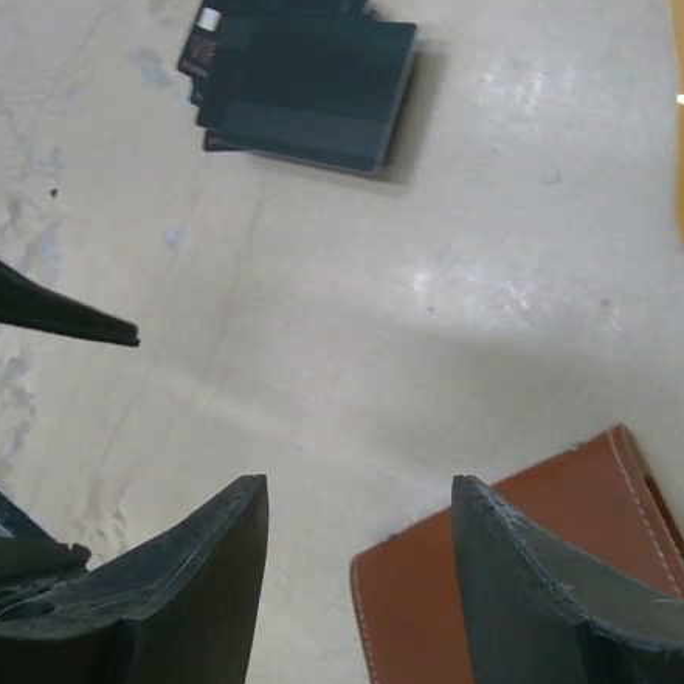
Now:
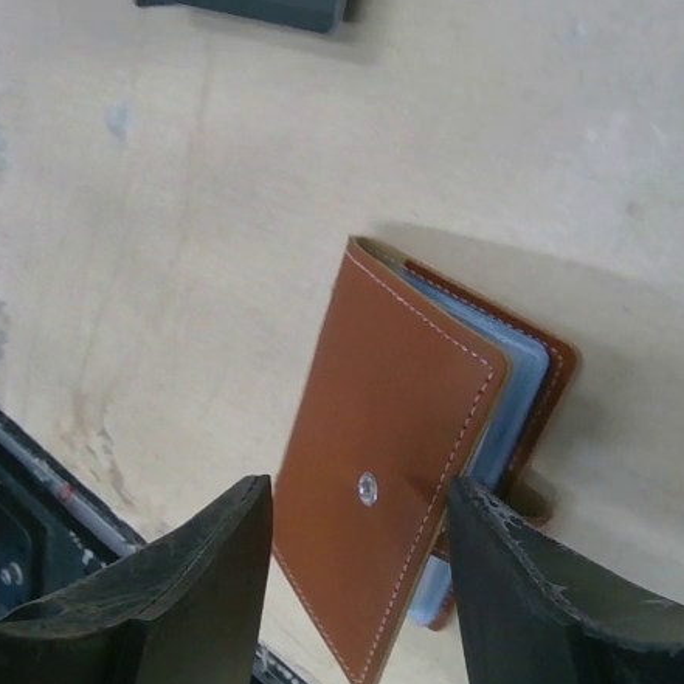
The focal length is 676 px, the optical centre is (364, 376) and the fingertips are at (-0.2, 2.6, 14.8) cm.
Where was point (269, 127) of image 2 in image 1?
[310, 243]
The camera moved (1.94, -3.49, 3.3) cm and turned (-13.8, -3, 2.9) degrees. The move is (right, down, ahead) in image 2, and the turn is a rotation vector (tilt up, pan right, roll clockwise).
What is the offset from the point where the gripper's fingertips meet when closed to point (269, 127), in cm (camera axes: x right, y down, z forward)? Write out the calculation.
Same point in image 1: (310, 243)
Lens distortion: small
With the camera's turn undone = (310, 243) rotated by (13.8, 3, -2.9) degrees = (331, 65)
Parallax in x = 331 - 269 = 62 px
Pixels from centre = 331 - 364 = -33 px
Depth = (focal length * move right - pixels from centre * move ahead) / parallax = (676 * 1.94 - (-33) * 3.3) / 62 = (1311.44 - (-108.9)) / 62 = 1420.34 / 62 = 22.9 cm
Right of the camera = (x - centre x) * depth / focal length = (269 - 364) * 22.9 / 676 = -3.2 cm
Down from the camera = (y - centre y) * depth / focal length = (127 - 376) * 22.9 / 676 = -8.4 cm
From the fingertips = (right, down, depth) - fingertips = (-3.2, -8.4, 22.9) - (-0.2, 2.6, 14.8) = (-3.0, -11.0, 8.1) cm
Is that point where the fingertips would close? no
